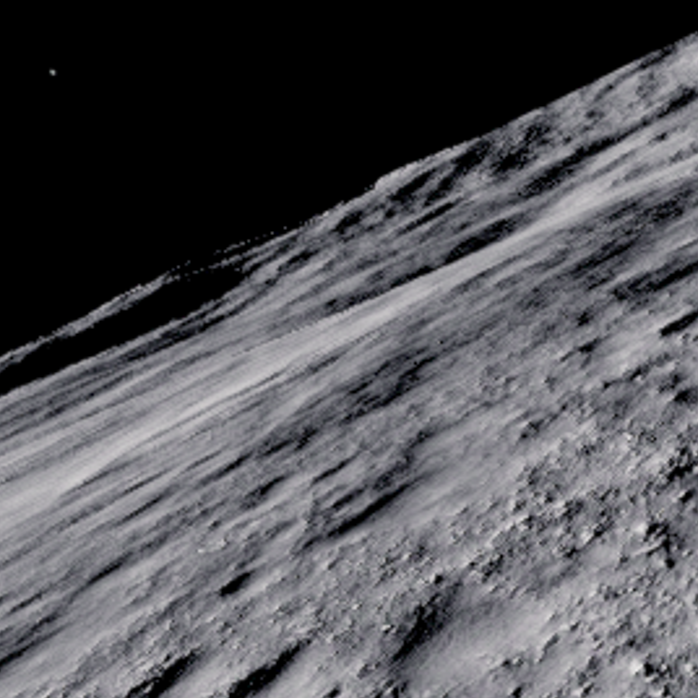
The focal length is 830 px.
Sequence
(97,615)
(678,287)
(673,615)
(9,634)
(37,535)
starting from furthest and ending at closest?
(37,535)
(678,287)
(9,634)
(97,615)
(673,615)

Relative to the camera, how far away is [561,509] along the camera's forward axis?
6127mm

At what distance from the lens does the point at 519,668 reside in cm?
459

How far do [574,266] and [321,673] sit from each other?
11.9 meters

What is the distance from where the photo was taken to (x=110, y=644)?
7.64m

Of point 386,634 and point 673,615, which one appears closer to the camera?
point 673,615

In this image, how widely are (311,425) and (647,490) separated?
7.40 meters

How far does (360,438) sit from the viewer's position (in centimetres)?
1063

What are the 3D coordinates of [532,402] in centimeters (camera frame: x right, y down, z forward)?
(183, 49, 881)

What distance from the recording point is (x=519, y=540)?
5.96m

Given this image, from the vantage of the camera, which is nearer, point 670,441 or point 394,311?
point 670,441

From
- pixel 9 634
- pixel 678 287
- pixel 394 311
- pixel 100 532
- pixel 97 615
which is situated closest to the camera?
pixel 97 615

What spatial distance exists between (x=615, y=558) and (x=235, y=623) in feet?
10.0

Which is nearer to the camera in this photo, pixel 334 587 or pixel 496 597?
pixel 496 597

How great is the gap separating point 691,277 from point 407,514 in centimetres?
567

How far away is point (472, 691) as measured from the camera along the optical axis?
457cm

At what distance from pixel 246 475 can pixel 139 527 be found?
1585mm

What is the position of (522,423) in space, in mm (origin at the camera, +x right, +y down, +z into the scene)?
(1618, 659, 8314)

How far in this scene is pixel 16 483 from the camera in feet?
74.7

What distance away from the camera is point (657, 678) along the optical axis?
4.05 metres

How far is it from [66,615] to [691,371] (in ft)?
21.9

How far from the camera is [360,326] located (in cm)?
2247

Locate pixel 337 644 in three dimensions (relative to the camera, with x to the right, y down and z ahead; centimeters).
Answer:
(-11, 185, 571)
